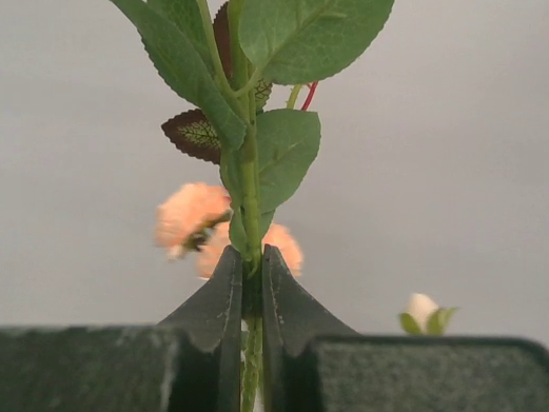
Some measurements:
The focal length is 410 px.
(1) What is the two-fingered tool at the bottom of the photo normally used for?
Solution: Gripping and holding things
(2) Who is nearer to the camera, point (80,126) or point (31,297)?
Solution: Point (80,126).
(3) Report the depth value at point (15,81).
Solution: 594 millimeters.
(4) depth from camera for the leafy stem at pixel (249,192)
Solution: 119 millimeters.
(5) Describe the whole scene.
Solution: A dark gripper holds green stems with large leaves, along with a darker reddish-brown leaf. Behind them, out of focus on a plain greyish surface, are peach-coloured blooms and a small pale flower with green leaves to the right.
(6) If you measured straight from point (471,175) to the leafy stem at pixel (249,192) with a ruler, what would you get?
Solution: 462 millimeters.
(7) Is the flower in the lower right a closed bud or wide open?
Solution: It looks like a mostly closed bud.
